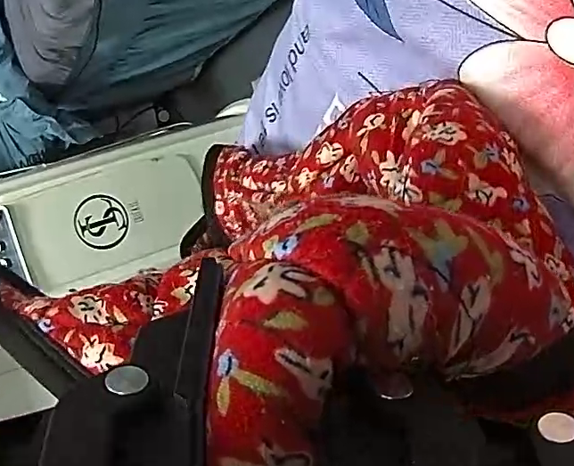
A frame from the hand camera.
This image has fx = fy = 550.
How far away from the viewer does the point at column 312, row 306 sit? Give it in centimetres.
It's roughly 8.9 centimetres from the lens.
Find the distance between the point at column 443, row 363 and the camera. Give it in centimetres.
The depth is 10.2 centimetres.
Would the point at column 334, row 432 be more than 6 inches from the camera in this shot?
No
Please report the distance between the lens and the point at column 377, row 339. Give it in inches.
3.7 inches or so.
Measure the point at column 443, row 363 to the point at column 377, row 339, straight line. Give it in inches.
approx 0.7 inches
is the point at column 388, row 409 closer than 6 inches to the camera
Yes
